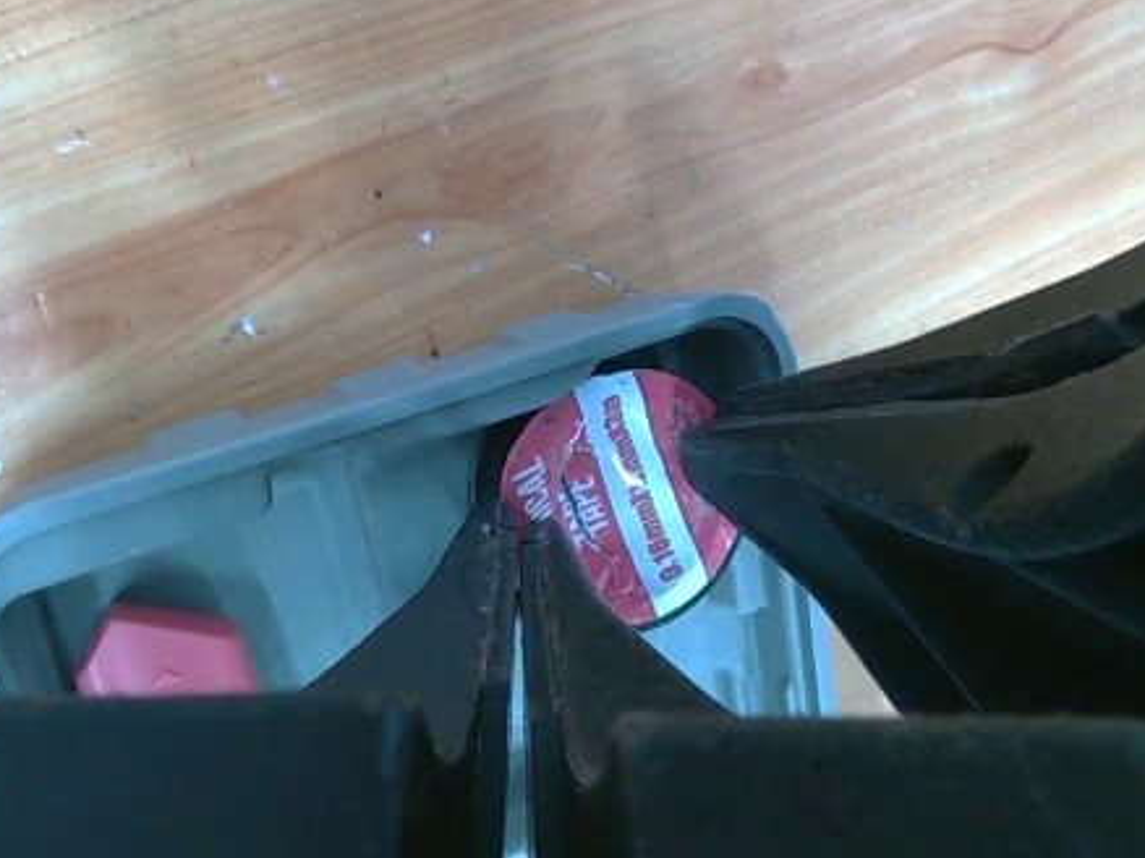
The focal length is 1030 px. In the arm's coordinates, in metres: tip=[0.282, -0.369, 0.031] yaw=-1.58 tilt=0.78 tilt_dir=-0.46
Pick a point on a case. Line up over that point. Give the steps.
Case: pixel (351, 411)
Going straight down, the gripper lands at: (472, 498)
Error right in the picture ~ -0.025 m
Error up in the picture ~ 0.020 m
Picture right, in the arm's axes = (cos(yaw), sin(yaw)) = (cos(-1.58), sin(-1.58)) = (-0.009, -1.000)
Picture up, in the arm's axes = (-sin(yaw), cos(yaw)) = (1.000, -0.009)
Move = error right * picture right + error up * picture up = -0.025 * (-0.009, -1.000) + 0.020 * (1.000, -0.009) = (0.020, 0.025) m
Goal = tip + move = (0.282, -0.369) + (0.020, 0.025) = (0.302, -0.344) m
Length of the move = sqrt(0.020**2 + 0.025**2) = 0.032 m
Already lined up (within 0.02 m)? 0.032 >= 0.02, so no
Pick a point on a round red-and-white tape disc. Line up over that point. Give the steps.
Round red-and-white tape disc: pixel (626, 490)
Going straight down, the gripper lands at: (472, 498)
Error right in the picture ~ 0.018 m
Error up in the picture ~ 0.004 m
Picture right, in the arm's axes = (cos(yaw), sin(yaw)) = (cos(-1.58), sin(-1.58)) = (-0.009, -1.000)
Picture up, in the arm's axes = (-sin(yaw), cos(yaw)) = (1.000, -0.009)
Move = error right * picture right + error up * picture up = 0.018 * (-0.009, -1.000) + 0.004 * (1.000, -0.009) = (0.004, -0.018) m
Goal = tip + move = (0.282, -0.369) + (0.004, -0.018) = (0.286, -0.387) m
Length of the move = sqrt(0.004**2 + (-0.018)**2) = 0.018 m
Already lined up (within 0.02 m)? 0.018 < 0.02, so yes
